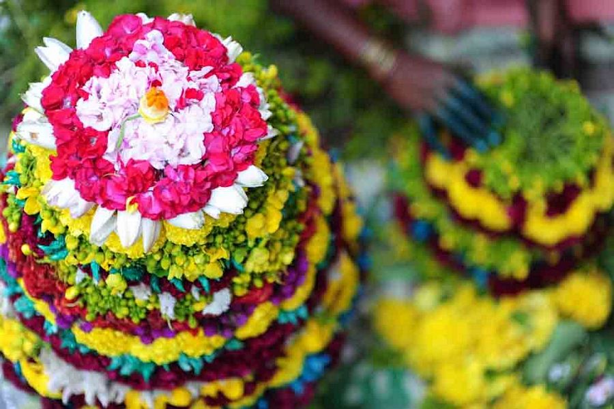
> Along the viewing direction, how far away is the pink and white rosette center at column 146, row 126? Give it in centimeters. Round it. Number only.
98
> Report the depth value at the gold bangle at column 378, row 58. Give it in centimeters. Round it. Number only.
152
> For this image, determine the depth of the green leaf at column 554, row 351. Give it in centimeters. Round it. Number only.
142
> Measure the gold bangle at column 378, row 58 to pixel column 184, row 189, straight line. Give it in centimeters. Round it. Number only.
61
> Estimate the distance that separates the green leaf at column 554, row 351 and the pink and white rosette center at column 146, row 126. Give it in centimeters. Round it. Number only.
68
